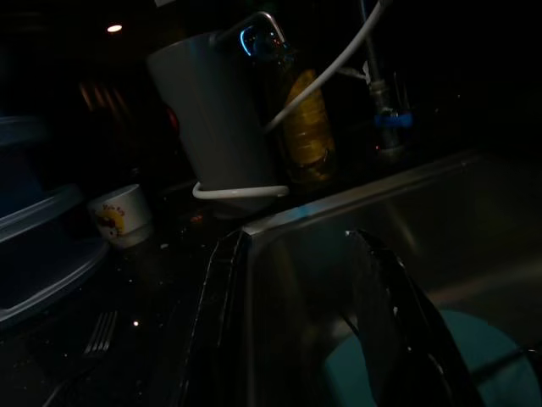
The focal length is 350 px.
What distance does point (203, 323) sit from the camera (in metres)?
0.065

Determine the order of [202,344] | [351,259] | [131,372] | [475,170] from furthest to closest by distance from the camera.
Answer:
1. [475,170]
2. [131,372]
3. [351,259]
4. [202,344]

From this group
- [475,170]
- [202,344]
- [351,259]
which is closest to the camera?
[202,344]

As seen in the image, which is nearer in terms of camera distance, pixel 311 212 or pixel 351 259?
pixel 351 259

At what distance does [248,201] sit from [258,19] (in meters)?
0.219

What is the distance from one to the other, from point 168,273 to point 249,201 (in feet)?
0.464

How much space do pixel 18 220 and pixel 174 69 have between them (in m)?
0.260

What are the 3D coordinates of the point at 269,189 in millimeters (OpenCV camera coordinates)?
(-4, -10, 451)

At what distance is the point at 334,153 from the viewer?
0.536 m

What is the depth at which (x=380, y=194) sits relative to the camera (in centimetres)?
46.8

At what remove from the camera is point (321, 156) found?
1.750 ft

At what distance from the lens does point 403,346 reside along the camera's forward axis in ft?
0.210

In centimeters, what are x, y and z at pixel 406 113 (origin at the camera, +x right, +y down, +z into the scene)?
(17.9, -11.2, 45.8)

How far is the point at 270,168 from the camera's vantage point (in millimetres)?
501

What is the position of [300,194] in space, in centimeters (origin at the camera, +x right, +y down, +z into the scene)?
(4.1, -0.4, 50.7)

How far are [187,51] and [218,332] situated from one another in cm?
43.0

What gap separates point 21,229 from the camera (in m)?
0.404

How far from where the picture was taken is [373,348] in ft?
0.252

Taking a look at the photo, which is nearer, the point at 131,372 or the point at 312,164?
the point at 131,372

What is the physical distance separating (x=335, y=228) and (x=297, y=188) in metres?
0.114

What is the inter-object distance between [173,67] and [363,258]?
1.377 ft

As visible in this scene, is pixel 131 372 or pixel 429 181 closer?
pixel 131 372

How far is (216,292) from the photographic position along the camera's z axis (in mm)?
73
